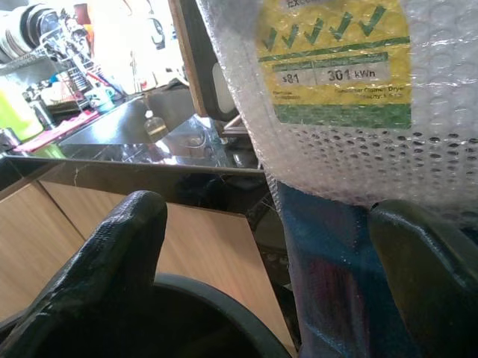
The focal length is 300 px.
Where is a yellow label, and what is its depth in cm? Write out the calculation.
Position in the image: (334, 56)
Edges: (261, 64), (410, 64)
Size in the image = 410 - 261 = 149 px
Physical size ≈ 7.5 cm
Distance = focal length · physical size / size in the image = 300 · 7.5 / 149 = 15.1 cm
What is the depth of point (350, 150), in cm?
17.3
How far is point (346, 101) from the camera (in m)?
0.150
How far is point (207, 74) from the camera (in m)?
0.378
